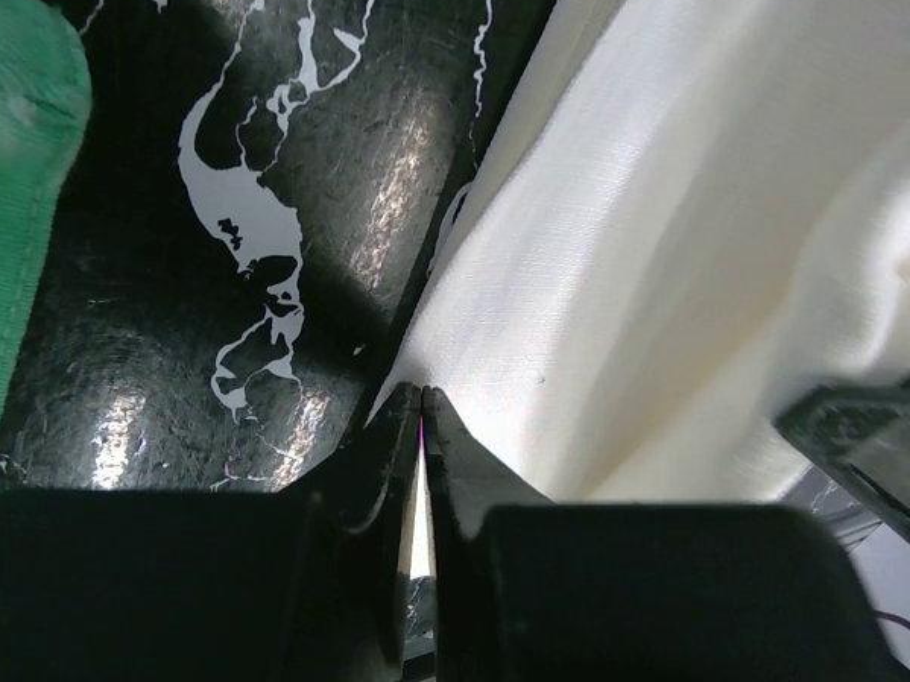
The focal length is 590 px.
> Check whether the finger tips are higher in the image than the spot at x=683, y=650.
Yes
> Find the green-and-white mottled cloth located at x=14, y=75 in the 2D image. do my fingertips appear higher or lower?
Lower
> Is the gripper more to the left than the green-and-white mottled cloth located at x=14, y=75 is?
No
